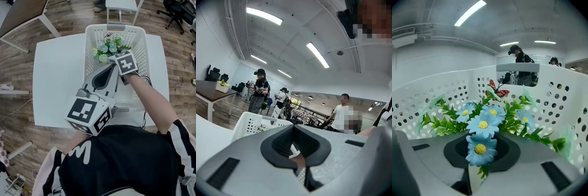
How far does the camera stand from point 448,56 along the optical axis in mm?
1913

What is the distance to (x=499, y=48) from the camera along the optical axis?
412.1cm

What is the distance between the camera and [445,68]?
78.70 inches

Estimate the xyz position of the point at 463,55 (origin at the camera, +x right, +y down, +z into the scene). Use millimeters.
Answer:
(-1368, -2298, 2467)

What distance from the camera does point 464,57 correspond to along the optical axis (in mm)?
2556

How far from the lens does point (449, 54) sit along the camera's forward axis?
190.7cm

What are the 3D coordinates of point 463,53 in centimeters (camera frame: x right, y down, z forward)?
(-136.8, -238.5, 244.1)

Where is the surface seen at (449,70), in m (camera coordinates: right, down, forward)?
(-1.877, -1.283, 2.165)

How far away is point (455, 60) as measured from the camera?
2251 mm

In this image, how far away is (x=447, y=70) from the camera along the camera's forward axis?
82.31 inches

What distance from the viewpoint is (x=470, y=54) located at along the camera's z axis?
2735 mm

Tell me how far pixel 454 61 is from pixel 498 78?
392.9 centimetres

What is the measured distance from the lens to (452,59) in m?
2.131
